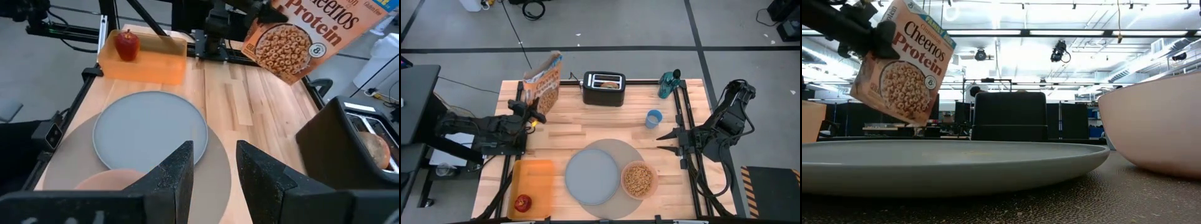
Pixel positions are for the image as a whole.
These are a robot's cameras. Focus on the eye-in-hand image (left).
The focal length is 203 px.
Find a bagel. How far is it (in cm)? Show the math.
Location: (375, 150)
Endpoints: (367, 132), (388, 164)
Apparent size = √((388 − 367)² + (164 − 132)²) = 38 px
Real size ≈ 6.8 cm
Distance from the camera = focal length × real size / apparent size = 203 × 6.8 / 38 = 36.3 cm
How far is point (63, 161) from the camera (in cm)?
40.9
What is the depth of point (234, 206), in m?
0.412
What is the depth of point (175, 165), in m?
0.075
